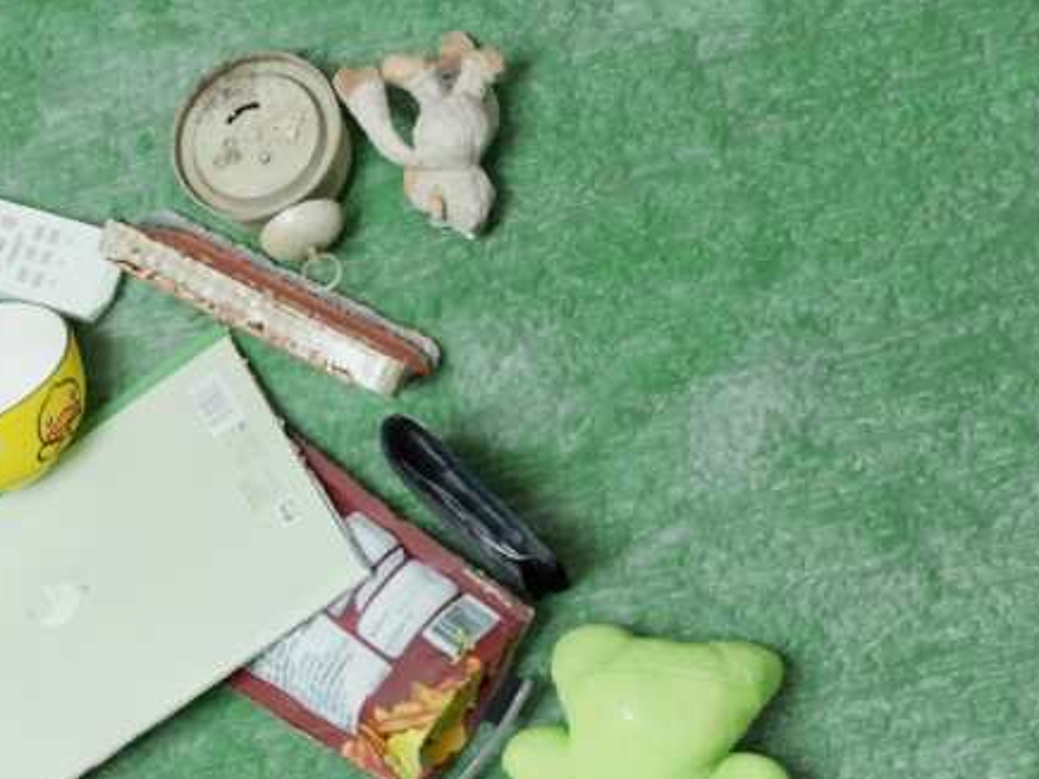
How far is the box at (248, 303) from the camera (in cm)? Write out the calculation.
Opposite edges: (107, 223), (419, 376)
True size ~ 18.3 cm
Apparent size = sqrt((419 - 107)**2 + (376 - 223)**2) = 347 px
Focal length ~ 2190 px
Distance = focal length * true size / apparent size = 2190 * 18.3 / 347 = 115.5 cm
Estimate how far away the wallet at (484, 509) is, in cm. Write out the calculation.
Opposite edges: (382, 422), (553, 594)
True size ~ 12.3 cm
Apparent size = sqrt((553 - 382)**2 + (594 - 422)**2) = 243 px
Distance = focal length * true size / apparent size = 2190 * 12.3 / 243 = 110.9 cm
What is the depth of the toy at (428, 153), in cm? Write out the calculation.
Opposite edges: (464, 33), (464, 236)
True size ~ 10.6 cm
Apparent size = 236 - 33 = 203 px
Distance = focal length * true size / apparent size = 2190 * 10.6 / 203 = 114.4 cm
